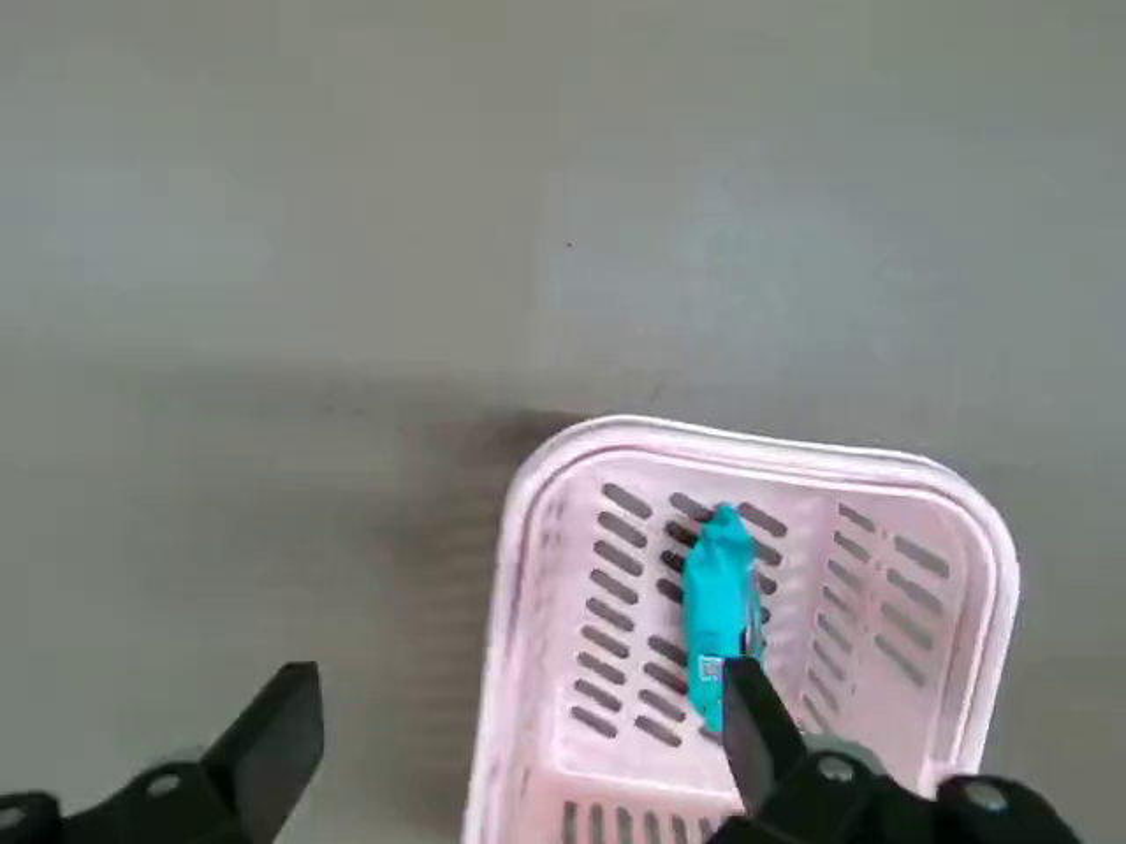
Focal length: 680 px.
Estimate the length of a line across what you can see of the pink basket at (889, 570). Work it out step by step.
Real span ≈ 19.8 cm
Opposite edges: (491, 622), (997, 686)
Span in pixels = √((997 − 491)² + (686 − 622)²) = 510 px
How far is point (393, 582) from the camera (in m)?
0.42
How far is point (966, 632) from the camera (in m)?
0.27
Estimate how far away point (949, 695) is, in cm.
27.3
